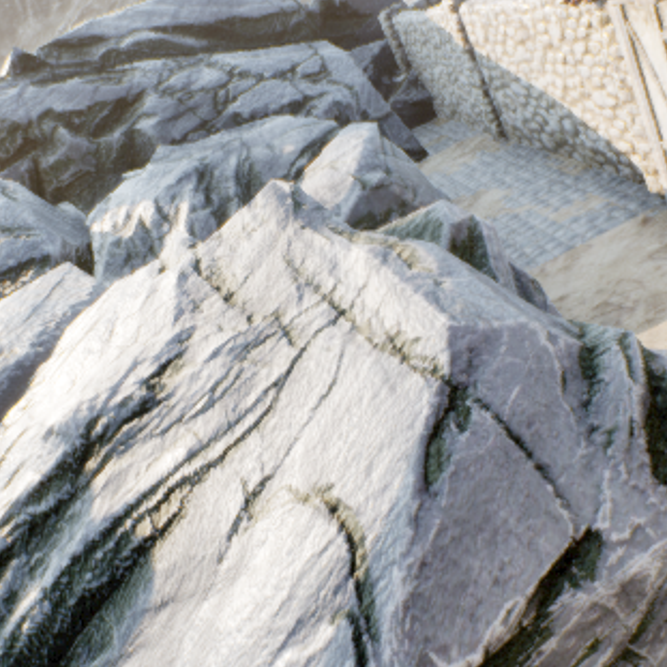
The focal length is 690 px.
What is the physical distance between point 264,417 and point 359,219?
6.71m

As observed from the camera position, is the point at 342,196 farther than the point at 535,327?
Yes

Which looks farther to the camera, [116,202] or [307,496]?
[116,202]

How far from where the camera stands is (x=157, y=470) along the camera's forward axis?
410 cm

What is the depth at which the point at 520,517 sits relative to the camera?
9.91ft

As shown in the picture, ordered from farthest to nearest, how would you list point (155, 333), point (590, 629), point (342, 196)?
1. point (342, 196)
2. point (155, 333)
3. point (590, 629)

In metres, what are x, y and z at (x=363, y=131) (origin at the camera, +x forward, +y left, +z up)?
(12.09, -0.46, 3.51)

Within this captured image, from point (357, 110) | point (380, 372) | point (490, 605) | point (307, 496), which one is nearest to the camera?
point (490, 605)

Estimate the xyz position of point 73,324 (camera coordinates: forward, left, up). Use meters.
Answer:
(7.00, 2.77, 0.09)

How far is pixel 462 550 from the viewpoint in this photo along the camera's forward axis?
9.44ft

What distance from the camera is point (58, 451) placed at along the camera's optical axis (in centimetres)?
453

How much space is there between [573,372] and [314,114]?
47.3 ft

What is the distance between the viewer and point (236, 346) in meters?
4.45

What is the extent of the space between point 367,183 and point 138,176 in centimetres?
560

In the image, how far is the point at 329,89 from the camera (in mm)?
17126

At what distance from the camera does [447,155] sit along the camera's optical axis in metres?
16.9

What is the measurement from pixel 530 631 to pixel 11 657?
297cm

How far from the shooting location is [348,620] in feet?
9.10

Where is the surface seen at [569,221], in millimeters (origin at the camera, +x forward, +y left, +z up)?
(10911, -3516, 1698)

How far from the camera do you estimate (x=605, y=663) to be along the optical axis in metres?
3.08

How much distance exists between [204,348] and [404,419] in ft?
5.92

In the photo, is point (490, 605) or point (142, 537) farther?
point (142, 537)

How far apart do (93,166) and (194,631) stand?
16.1m
